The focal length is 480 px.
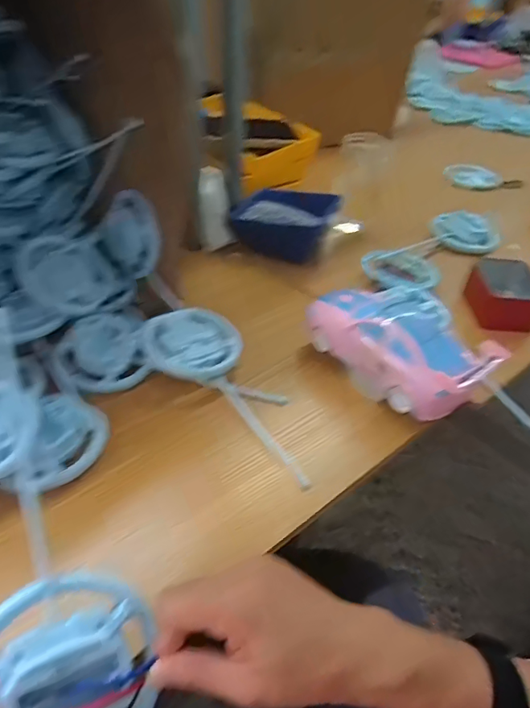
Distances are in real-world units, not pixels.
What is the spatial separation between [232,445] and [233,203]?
16.12 inches

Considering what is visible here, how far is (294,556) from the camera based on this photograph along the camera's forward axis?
1.671ft

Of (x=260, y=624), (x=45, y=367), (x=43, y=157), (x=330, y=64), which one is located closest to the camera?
(x=260, y=624)

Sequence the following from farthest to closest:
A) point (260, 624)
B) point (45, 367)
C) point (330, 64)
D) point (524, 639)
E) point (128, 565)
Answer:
point (524, 639) > point (330, 64) > point (45, 367) > point (128, 565) > point (260, 624)

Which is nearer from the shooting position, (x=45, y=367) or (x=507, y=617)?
(x=45, y=367)

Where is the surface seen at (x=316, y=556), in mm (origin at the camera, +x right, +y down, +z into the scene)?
(56, 222, 520)

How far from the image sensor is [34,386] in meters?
0.48

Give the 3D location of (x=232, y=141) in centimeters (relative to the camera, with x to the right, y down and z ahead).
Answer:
(-4.5, -29.5, 69.0)

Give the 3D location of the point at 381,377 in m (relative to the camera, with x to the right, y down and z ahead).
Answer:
(0.116, 0.024, 0.481)

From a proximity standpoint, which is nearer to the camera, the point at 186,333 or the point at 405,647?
the point at 405,647

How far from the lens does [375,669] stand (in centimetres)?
24.1

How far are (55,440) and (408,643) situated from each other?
1.069ft

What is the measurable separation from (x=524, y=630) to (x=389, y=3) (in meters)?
1.25

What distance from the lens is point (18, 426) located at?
409 mm

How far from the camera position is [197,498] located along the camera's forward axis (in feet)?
1.46

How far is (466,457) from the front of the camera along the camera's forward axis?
4.585ft

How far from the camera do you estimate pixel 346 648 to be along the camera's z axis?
24.3cm

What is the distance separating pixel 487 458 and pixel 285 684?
50.50 inches

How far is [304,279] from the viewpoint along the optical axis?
698 millimetres

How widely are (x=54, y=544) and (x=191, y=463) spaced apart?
0.443ft

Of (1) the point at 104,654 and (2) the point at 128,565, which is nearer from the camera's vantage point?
(1) the point at 104,654

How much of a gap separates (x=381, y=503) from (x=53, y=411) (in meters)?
0.98

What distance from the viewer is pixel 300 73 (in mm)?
949
